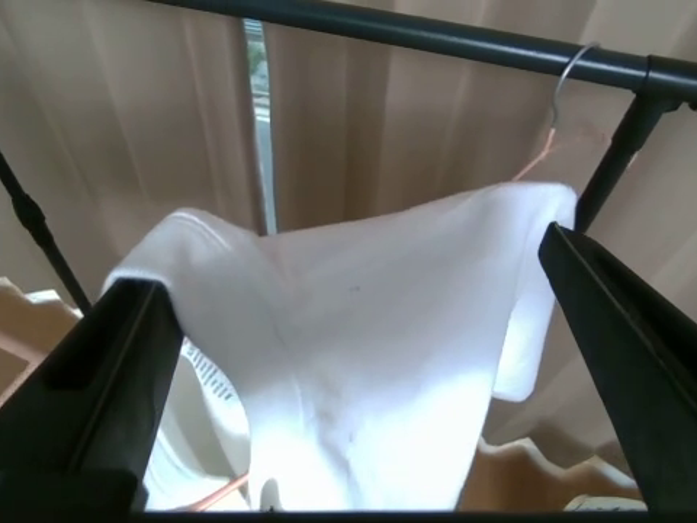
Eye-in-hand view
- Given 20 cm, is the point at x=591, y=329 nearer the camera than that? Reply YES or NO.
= YES
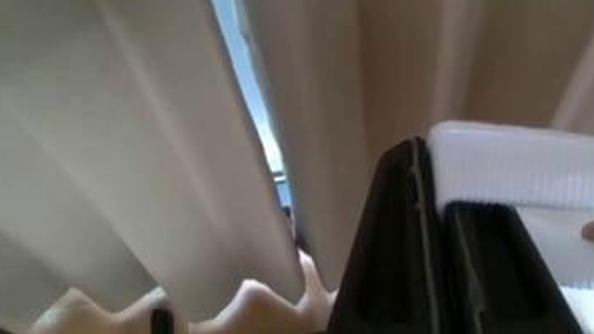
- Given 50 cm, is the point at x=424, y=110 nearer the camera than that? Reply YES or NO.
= NO
